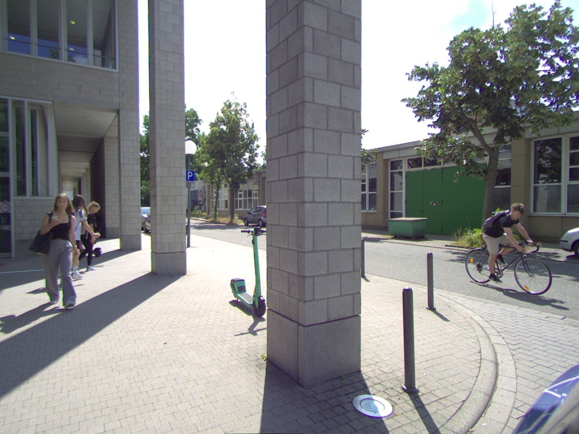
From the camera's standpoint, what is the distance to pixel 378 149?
2219 centimetres

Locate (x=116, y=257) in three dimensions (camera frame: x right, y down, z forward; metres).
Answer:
(-5.20, 1.17, 10.50)

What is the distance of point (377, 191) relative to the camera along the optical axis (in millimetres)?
23030

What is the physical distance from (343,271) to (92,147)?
58.2 feet

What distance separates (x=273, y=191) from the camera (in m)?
3.41

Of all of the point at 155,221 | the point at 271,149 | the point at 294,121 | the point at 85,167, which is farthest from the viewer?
the point at 85,167

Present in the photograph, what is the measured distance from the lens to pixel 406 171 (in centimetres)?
2122

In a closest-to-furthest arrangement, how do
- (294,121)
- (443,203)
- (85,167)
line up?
(294,121) < (443,203) < (85,167)

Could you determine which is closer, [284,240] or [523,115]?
[284,240]

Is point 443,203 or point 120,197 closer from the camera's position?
point 120,197

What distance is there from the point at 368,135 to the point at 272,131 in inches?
34.7

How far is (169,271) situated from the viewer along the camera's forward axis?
25.1ft

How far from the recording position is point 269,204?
3.45m

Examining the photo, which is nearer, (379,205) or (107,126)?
(107,126)

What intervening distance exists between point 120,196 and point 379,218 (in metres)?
15.4

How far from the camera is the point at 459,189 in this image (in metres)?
18.7

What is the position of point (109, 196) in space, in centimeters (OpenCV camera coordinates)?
(-865, -94, 1674)

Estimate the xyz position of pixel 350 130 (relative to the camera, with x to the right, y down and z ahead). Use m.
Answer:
(0.53, -0.74, 3.21)

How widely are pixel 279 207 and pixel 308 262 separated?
7.03 meters

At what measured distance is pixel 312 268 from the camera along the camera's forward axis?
8979 mm

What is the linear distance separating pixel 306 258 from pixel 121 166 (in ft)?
22.8

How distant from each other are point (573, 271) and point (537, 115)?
230 inches

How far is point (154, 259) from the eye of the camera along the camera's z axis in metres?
7.76
